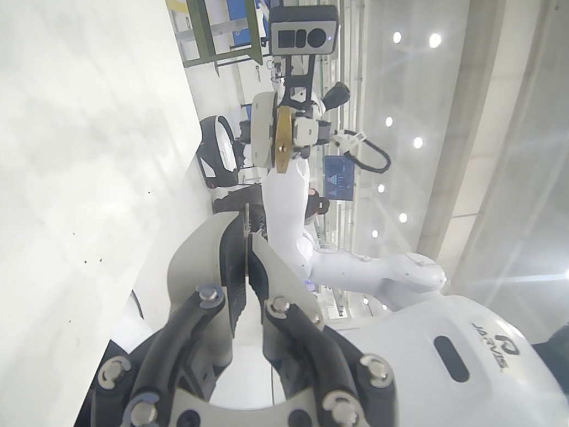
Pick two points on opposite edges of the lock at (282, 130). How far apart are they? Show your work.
Real size ≈ 5.0 cm
Endpoints: (282, 107), (284, 172)
Size in the image = √((284 − 282)² + (172 − 107)²) = 65 px
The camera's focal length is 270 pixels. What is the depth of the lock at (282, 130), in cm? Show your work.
Depth = focal length × real size ÷ size in the image = 270 × 5.0 ÷ 65 = 20.8 cm
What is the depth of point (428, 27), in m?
3.796
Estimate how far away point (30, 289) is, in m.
0.187
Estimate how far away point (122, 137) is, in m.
0.333
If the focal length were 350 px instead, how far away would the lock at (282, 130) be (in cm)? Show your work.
Depth = focal length × real size ÷ size in the image = 350 × 5.0 ÷ 65 = 26.9 cm
